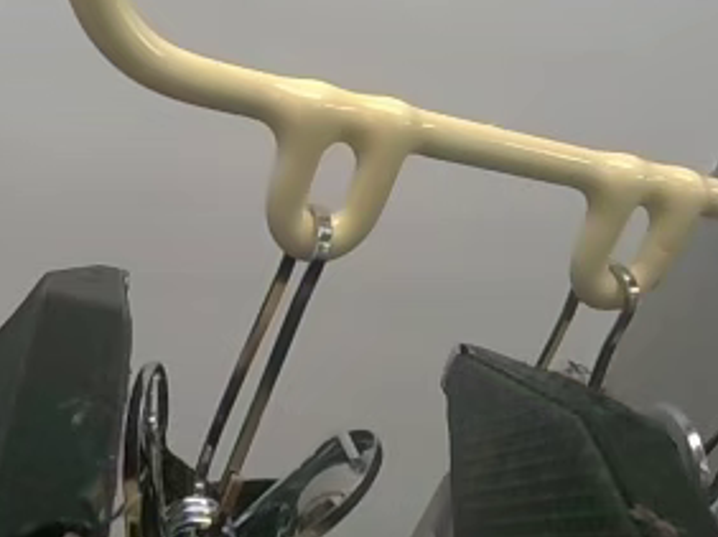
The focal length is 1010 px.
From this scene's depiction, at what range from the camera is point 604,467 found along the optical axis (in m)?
0.078

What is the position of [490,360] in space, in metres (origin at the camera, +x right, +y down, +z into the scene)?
(0.013, 0.010, 0.106)

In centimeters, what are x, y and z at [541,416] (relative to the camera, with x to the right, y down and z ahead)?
(1.5, 1.3, 8.9)

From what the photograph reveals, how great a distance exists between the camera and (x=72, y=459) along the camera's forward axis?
0.067m

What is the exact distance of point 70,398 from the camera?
72 millimetres

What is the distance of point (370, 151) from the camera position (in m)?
0.137

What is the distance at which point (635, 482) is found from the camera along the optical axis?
0.254ft

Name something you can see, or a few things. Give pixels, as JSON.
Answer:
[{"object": "end clip", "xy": [212, 535]}]

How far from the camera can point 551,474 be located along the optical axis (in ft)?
0.280

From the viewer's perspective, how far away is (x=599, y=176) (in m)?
0.148

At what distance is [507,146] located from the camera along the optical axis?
14.5 centimetres
